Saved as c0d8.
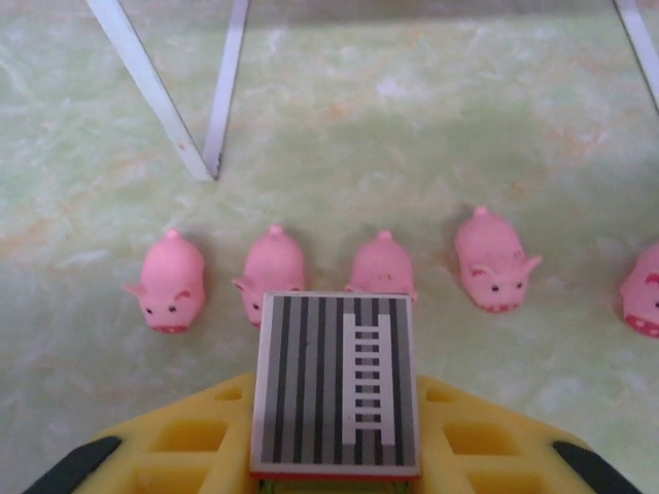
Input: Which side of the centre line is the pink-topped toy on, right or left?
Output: Right
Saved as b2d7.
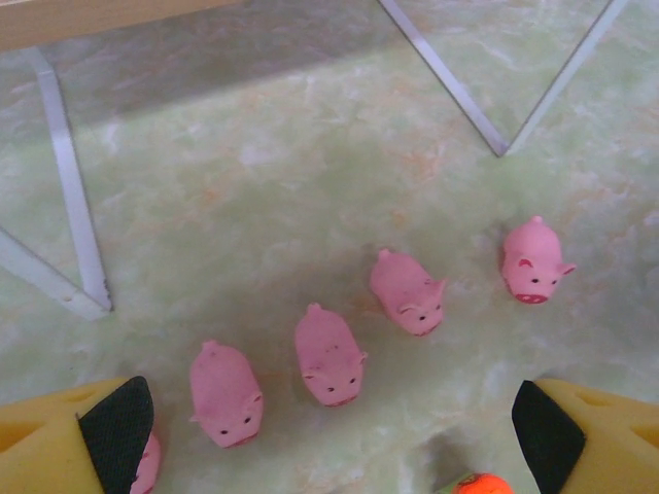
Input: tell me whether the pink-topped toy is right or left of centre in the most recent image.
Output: Right
